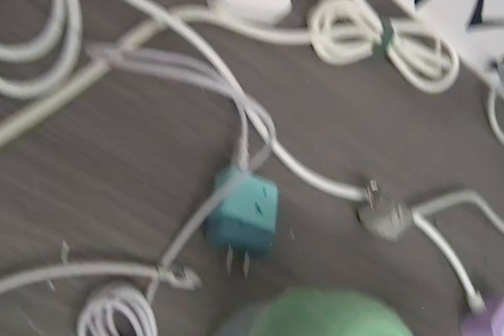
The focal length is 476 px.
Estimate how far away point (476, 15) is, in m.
0.539
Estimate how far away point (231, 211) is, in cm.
30.3
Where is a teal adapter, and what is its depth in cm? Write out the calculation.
Position in the image: (241, 210)
Edges: (233, 252), (254, 174)
Size in pixels = √((254 − 233)² + (252 − 174)²) = 81 px
Actual size ≈ 5.0 cm
Distance from the camera = focal length × actual size ÷ size in pixels = 476 × 5.0 ÷ 81 = 29.4 cm
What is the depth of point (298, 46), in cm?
42.1
